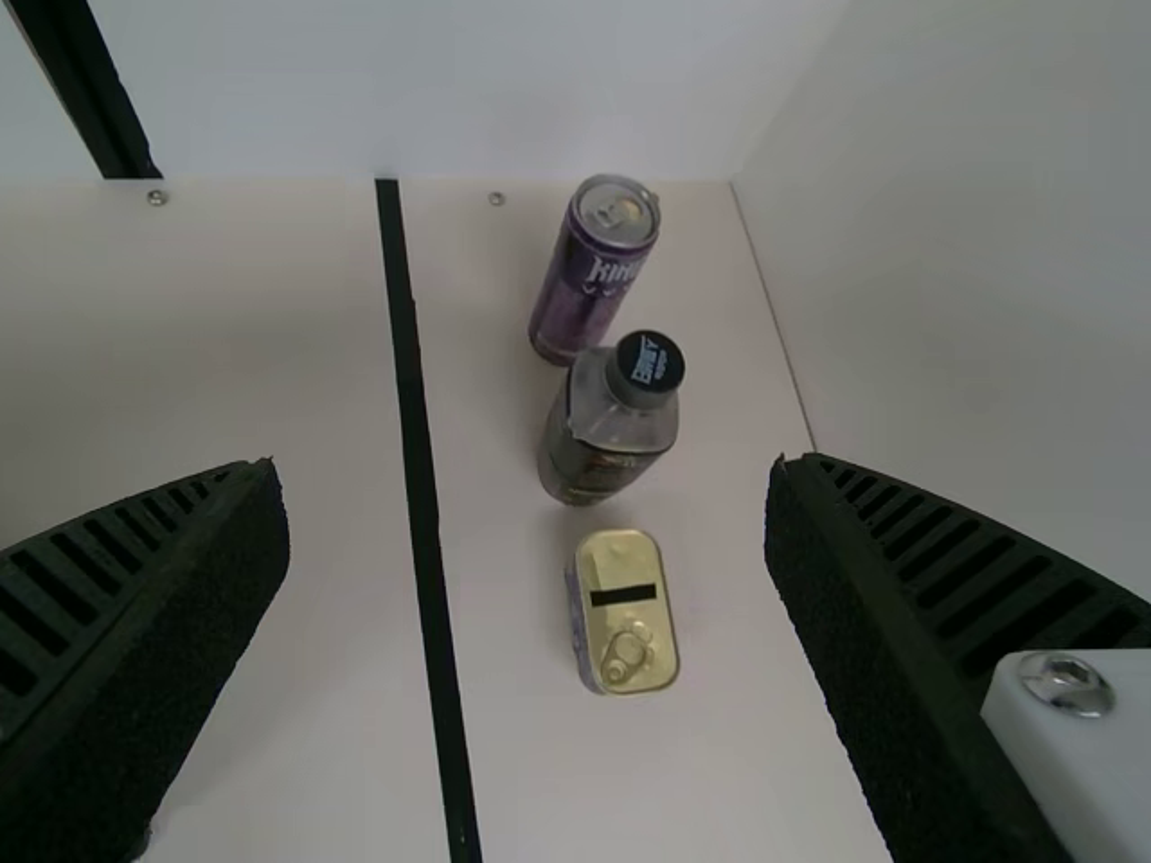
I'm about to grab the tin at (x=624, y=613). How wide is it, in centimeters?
I'd estimate 6.2 centimeters.
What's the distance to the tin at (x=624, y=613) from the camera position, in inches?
Maybe 17.2 inches.
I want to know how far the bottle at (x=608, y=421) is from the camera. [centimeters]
Approximately 39.1 centimeters.
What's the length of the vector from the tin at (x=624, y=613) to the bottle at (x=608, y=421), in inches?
Best guess: 5.0 inches.
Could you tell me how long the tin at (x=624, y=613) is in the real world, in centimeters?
Around 9.8 centimeters, longest side.
